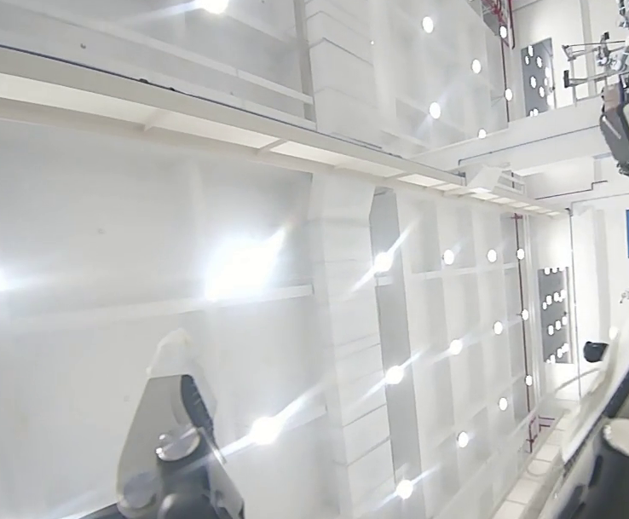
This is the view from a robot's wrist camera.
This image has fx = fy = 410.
Q: distance between pixel column 164, row 227 and pixel column 323, row 486?
(A) 0.46 m
(B) 0.84 m
(C) 1.53 m
(D) 2.80 m
D
Along the viewing direction, how far away is pixel column 164, row 227?
(A) 28.68 m
(B) 13.88 m
(C) 6.72 m
(D) 3.25 m
D
From where this photo was taken, how far away is pixel column 232, row 391?
(A) 6.40 m
(B) 12.04 m
(C) 3.40 m
C
How far into the scene is pixel column 283, row 194, counting from the camera?
(A) 3.93 m
(B) 0.85 m
(C) 1.82 m
(D) 8.47 m
A
Please verify whether the lens is less than 5.1 m from pixel column 323, row 486.
(A) Yes
(B) No
A
